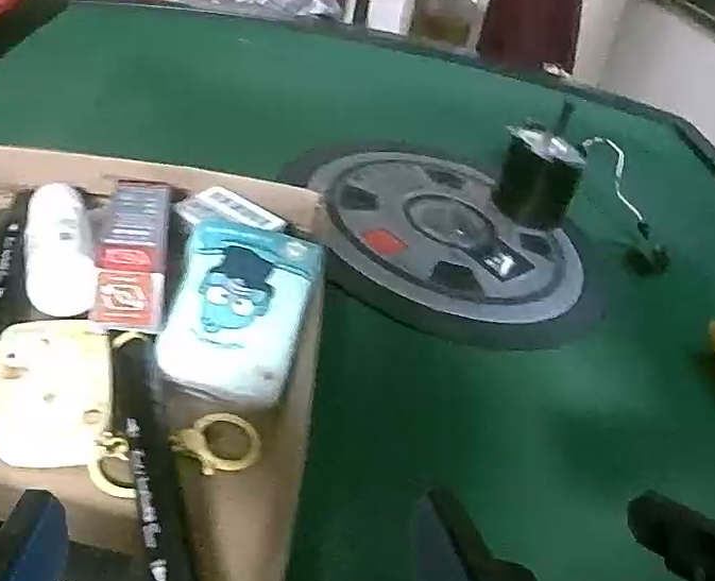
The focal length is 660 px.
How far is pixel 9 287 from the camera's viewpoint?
9.79 inches

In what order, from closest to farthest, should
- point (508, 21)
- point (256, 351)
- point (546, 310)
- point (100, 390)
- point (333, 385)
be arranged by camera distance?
point (100, 390), point (256, 351), point (333, 385), point (546, 310), point (508, 21)

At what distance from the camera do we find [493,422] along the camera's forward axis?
285mm

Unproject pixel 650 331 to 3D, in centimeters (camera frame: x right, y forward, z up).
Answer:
(18.5, 37.8, -2.2)

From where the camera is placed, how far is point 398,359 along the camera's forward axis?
302 mm

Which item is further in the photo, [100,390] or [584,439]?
[584,439]

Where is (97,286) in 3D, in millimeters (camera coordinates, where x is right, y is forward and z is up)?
(-92, 219, 2)

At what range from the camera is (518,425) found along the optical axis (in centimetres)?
28.7

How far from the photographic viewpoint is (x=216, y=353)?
0.239 m

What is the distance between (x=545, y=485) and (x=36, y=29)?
61.1 centimetres

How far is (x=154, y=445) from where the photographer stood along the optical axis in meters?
0.204

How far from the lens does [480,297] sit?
35.4cm

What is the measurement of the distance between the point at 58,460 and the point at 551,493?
0.197 meters

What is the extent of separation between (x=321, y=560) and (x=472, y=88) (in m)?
0.550

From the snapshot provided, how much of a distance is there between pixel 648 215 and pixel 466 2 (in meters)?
0.910

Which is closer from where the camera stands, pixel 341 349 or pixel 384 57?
pixel 341 349

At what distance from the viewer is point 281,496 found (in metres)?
0.207

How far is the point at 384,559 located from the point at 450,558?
13.5 cm

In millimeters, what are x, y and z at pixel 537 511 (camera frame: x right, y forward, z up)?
(77, 251, -88)

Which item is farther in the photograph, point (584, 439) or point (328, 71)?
point (328, 71)

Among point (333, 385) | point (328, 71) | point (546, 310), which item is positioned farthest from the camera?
point (328, 71)

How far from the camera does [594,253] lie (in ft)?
1.429

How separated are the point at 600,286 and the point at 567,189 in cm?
6.8
